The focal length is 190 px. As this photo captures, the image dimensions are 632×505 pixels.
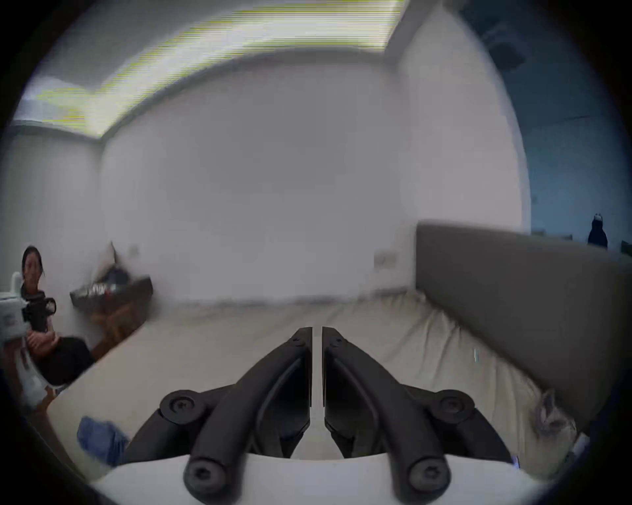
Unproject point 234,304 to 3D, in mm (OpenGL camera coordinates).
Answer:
(-613, -388, -1287)

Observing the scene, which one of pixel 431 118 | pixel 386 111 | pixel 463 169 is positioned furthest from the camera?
pixel 386 111

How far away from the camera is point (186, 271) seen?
1.213 meters

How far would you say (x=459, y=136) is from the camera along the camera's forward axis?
691 mm

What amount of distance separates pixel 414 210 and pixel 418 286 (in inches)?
21.89

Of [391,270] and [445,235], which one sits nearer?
[445,235]

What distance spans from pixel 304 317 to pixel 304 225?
58.9cm

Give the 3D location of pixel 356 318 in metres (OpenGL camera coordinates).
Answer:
(0.237, -0.380, -1.022)

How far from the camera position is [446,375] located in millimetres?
488

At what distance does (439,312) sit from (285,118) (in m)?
1.605

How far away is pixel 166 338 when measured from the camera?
2.611 feet

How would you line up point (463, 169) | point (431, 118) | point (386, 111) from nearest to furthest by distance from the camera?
point (463, 169) < point (431, 118) < point (386, 111)

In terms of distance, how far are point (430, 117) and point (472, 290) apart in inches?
42.63

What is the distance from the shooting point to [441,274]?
3.000ft

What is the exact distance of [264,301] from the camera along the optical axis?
50.79 inches

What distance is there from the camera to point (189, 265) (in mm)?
1208

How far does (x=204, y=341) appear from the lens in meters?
0.828

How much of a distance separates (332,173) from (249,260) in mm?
814

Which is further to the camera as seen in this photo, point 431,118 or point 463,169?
point 431,118

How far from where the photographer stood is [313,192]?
1.190 meters

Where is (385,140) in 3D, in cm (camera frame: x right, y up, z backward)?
(50.8, 81.9, -114.8)

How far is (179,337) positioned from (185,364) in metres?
0.283
